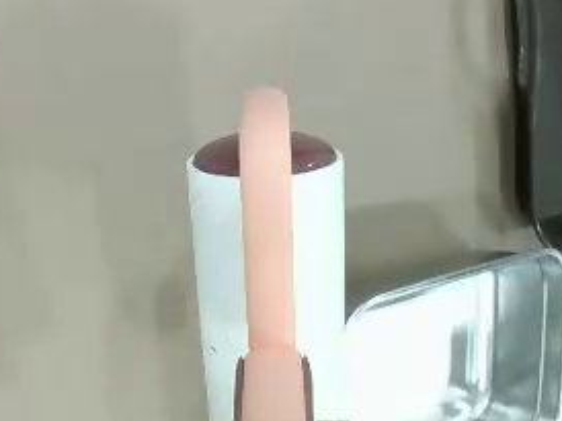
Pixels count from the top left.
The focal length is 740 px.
Is it the case that the surface at (419, 399) is closer to the camera than the surface at (136, 204)?

no

Of the surface at (483, 52) and the surface at (288, 247), which is a longer way from the camera?

surface at (483, 52)

how far apart the surface at (136, 204) and the surface at (48, 327)
In centimetres, please. Number only.

6

distance from the surface at (419, 399) to the surface at (171, 282), in centimetres? Number only.

18

What's the z-distance of the surface at (156, 417) from the camera, in centimetres? Number only.

31

Measure the straight-line distance from the surface at (156, 417) to the surface at (288, 247). In centimetres, please. Number only.

18

How far does the camera sit from the surface at (48, 327), in centimetres? Number only.

28

